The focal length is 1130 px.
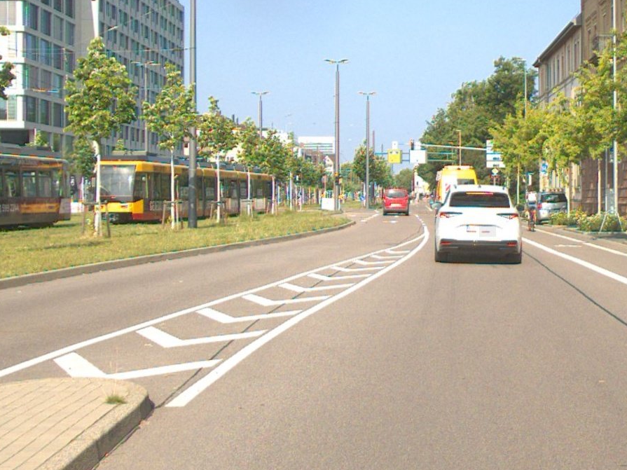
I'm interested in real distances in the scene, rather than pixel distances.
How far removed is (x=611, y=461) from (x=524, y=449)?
0.61 meters

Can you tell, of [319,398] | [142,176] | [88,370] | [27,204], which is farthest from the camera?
[142,176]

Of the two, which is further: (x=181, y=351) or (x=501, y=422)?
(x=181, y=351)

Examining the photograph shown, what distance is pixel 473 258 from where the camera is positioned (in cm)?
2267

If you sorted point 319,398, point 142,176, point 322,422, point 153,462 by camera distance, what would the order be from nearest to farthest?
point 153,462 < point 322,422 < point 319,398 < point 142,176

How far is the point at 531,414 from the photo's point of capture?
26.1 ft

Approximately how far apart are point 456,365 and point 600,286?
10154 millimetres

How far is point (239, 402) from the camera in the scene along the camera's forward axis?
859 centimetres

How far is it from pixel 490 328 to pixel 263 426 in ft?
19.6

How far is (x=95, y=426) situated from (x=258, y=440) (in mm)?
978

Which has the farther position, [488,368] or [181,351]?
[181,351]

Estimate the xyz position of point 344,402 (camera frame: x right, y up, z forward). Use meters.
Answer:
(0.23, -1.18, 8.45)

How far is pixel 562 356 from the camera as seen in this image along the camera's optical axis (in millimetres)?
10850

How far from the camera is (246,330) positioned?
13065 millimetres

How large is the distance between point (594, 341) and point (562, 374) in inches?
93.1

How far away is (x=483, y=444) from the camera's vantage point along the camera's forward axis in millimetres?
7054

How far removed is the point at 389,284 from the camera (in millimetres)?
20069

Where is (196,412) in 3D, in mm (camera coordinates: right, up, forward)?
(-814, -1195, 8235)

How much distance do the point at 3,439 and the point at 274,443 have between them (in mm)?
1559

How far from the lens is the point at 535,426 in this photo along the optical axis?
24.7 feet

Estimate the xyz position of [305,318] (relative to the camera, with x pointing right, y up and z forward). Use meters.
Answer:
(-0.09, -1.00, 14.43)

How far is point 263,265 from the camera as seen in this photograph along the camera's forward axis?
82.8 ft

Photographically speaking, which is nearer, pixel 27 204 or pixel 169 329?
pixel 169 329
